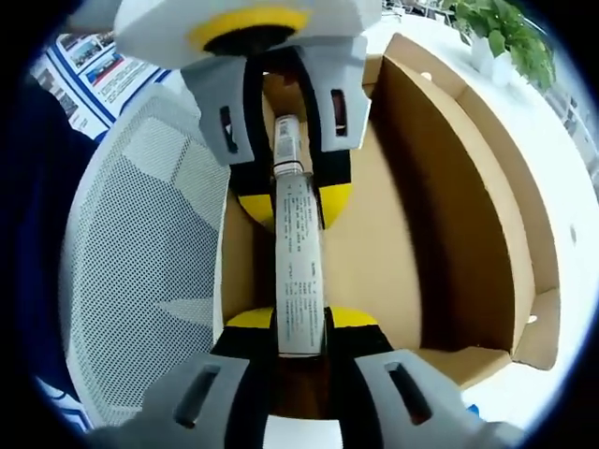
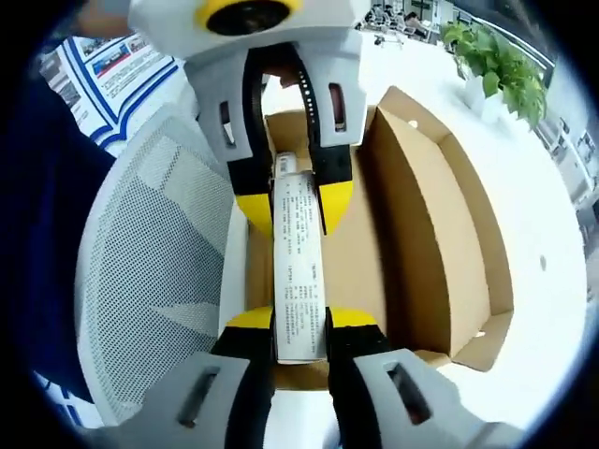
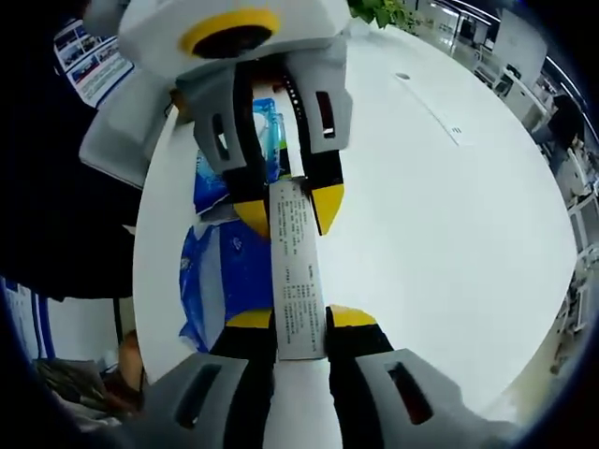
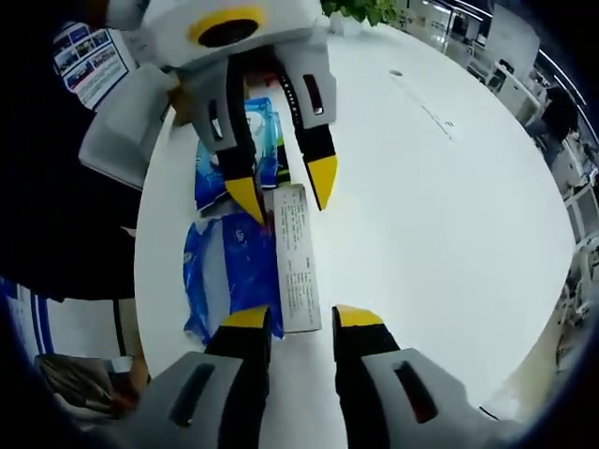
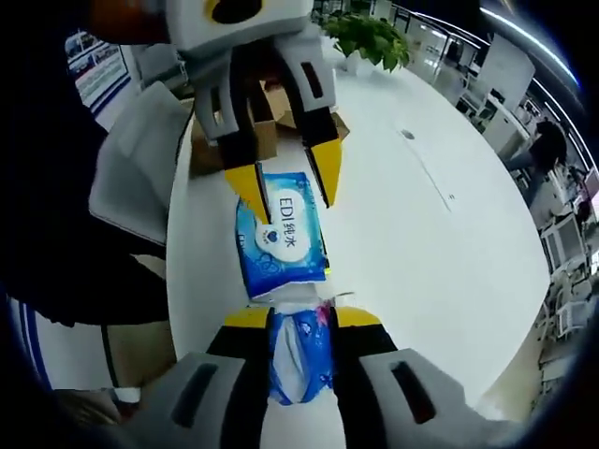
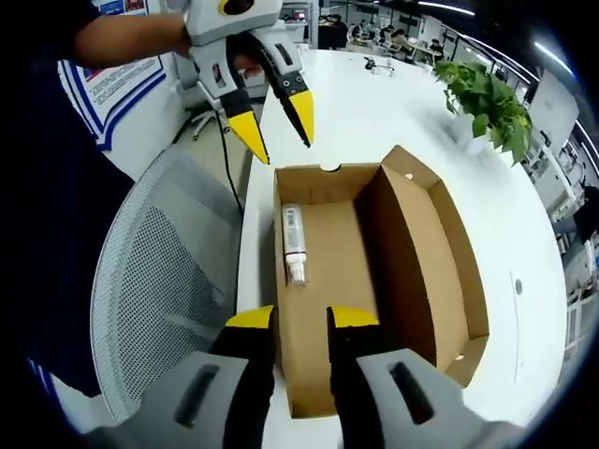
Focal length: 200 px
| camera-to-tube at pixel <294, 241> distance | 0.268m |
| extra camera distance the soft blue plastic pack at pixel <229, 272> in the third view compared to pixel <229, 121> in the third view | 0.057m |
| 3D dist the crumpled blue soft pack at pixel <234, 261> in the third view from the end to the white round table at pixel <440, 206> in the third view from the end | 0.252m |
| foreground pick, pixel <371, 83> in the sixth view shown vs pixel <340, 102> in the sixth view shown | pixel <340, 102> in the sixth view shown |
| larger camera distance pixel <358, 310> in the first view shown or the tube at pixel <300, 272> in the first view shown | pixel <358, 310> in the first view shown |
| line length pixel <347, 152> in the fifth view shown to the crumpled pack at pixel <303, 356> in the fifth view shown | 0.386m |
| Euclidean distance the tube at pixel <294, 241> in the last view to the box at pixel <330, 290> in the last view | 0.085m |
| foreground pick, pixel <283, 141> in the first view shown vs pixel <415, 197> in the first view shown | pixel <415, 197> in the first view shown |
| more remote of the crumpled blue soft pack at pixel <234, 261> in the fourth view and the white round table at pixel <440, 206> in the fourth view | the white round table |
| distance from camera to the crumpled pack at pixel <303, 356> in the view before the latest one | 0.181m |
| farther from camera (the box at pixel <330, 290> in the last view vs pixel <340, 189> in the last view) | pixel <340, 189> in the last view |
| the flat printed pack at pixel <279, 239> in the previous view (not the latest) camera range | 0.265m |
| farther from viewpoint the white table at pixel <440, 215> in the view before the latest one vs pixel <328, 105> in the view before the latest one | the white table at pixel <440, 215> in the view before the latest one |
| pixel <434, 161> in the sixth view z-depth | 0.401m |
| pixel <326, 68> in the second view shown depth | 0.074m |
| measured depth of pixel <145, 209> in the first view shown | 0.173m |
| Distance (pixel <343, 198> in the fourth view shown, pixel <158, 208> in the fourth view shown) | 0.271m |
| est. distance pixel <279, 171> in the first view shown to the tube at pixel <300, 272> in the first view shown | 0.109m |
